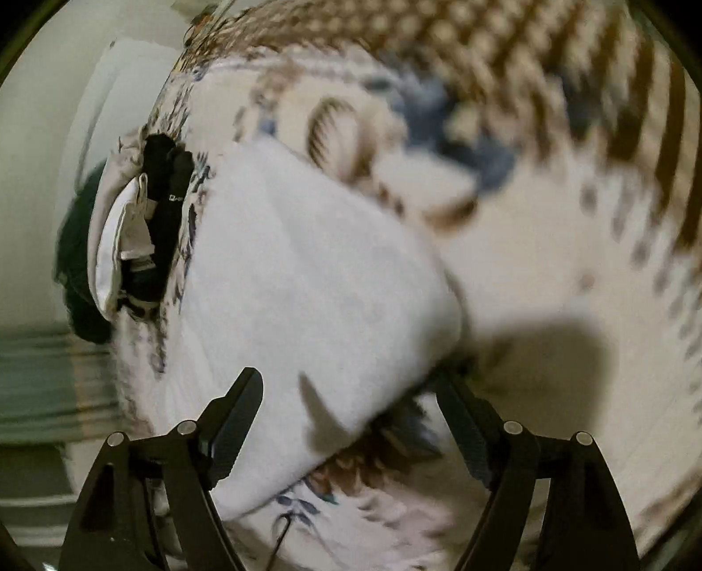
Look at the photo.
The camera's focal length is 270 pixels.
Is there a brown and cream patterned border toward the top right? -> Yes, a brown and cream pattern runs along the top right.
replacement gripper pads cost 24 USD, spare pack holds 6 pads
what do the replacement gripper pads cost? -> 24 USD
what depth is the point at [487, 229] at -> That's 118 mm.
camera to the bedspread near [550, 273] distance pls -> Maybe 101 mm.
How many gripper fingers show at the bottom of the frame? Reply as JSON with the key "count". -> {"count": 2}
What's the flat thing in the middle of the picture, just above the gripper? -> a folded white cloth, maybe a towel
